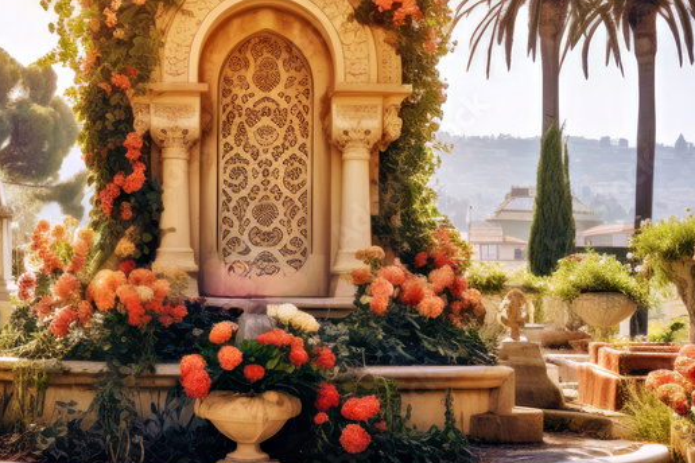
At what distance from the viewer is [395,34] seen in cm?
810

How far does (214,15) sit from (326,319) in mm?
2852

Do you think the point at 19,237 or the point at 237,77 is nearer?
the point at 237,77

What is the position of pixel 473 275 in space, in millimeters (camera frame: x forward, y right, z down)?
(17403, 2352, 821)

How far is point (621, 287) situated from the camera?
48.0ft

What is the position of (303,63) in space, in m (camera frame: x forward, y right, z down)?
(8.47, -0.42, -1.58)

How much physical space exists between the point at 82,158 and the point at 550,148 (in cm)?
2022

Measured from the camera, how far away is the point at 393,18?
802 cm

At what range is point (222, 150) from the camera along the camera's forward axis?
836cm

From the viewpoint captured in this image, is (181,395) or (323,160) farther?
(323,160)

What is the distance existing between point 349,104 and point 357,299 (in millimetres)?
1815

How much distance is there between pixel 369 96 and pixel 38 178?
35.5 metres

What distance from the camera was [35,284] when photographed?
7576 mm

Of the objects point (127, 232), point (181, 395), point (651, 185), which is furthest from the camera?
point (651, 185)

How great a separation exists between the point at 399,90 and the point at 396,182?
0.90 m

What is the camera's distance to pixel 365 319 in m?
7.00

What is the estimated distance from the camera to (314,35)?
27.4 ft

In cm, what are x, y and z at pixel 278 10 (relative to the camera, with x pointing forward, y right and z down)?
(834, -65, -207)

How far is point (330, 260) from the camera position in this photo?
8.34 metres

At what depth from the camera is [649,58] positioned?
27.6 metres

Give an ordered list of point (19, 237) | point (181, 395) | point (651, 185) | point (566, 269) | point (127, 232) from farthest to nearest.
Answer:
point (19, 237) → point (651, 185) → point (566, 269) → point (127, 232) → point (181, 395)

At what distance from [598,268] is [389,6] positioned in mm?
8108

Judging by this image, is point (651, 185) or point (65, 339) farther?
point (651, 185)
